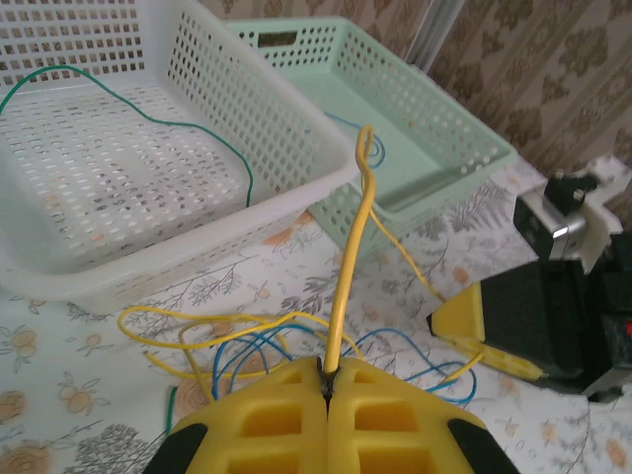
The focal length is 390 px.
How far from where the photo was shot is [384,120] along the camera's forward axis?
57.6 cm

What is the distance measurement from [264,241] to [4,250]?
0.693ft

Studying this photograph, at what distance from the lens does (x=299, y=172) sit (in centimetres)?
36.8

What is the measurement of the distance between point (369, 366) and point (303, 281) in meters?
0.273

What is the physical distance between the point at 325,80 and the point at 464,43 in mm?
314

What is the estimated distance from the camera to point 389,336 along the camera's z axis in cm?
34.6

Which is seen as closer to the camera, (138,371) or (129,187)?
(138,371)

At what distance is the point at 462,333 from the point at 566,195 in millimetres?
108

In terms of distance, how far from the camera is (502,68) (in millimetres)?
676

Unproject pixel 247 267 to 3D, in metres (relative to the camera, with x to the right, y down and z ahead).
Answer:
(-0.065, 0.027, 0.349)

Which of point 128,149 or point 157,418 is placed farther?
point 128,149

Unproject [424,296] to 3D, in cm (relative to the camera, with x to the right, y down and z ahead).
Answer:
(10.5, 5.9, 38.6)

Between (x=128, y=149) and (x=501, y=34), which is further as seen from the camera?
(x=501, y=34)

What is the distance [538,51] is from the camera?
62.2 centimetres

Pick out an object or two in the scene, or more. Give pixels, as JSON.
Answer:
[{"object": "yellow strand", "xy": [346, 286]}]

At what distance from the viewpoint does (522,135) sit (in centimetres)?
68.0

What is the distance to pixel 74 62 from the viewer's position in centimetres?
41.4

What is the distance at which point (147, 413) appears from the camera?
254mm
